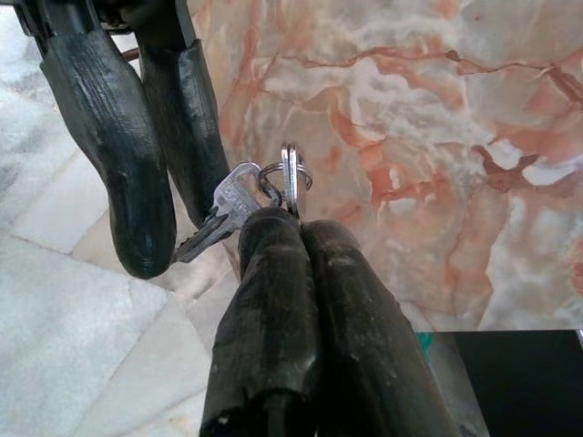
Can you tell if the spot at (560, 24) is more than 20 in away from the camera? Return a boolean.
false
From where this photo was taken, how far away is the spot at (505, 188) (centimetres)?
About 32.1 cm.
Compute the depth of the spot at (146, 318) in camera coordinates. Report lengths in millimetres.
I'd estimate 792 mm.
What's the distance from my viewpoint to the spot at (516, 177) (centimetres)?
Looks like 31.3 cm.
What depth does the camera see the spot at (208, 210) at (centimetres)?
Approximately 12.5 cm.
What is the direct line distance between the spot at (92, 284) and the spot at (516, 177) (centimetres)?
approx 77.0 cm
